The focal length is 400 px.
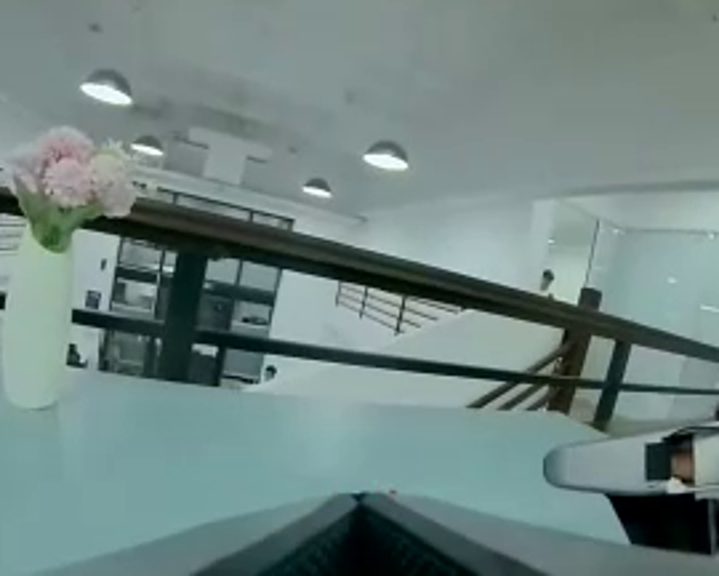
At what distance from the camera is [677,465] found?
15.8 centimetres

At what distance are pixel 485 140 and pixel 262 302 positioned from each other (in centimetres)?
517.2

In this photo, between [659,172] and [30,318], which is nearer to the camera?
[30,318]

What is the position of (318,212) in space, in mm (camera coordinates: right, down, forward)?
(-733, -1363, 7108)

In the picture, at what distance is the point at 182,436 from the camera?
1.376ft

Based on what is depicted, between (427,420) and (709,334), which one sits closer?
(427,420)

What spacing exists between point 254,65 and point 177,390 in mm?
4891

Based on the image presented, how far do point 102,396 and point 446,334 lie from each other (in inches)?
94.15

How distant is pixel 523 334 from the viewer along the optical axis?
9.594ft

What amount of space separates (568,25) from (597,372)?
339.7 cm

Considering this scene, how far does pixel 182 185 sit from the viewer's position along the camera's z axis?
246.36 inches

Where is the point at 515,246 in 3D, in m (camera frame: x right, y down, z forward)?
(1.725, -0.464, 4.303)

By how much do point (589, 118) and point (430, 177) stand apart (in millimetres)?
2418

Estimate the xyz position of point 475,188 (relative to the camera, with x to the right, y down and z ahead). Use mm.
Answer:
(1340, -1162, 4517)

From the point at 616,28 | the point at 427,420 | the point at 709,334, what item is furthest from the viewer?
the point at 709,334

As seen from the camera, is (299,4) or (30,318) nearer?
(30,318)

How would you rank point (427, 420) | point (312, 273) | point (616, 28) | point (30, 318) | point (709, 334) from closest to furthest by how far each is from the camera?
point (30, 318)
point (427, 420)
point (312, 273)
point (616, 28)
point (709, 334)

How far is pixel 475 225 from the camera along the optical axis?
496.5 cm

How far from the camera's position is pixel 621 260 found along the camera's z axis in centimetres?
470.6

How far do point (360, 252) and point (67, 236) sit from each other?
569mm

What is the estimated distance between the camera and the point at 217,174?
19.433 feet

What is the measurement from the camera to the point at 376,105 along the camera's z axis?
5.02 meters

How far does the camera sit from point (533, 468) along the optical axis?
550 millimetres
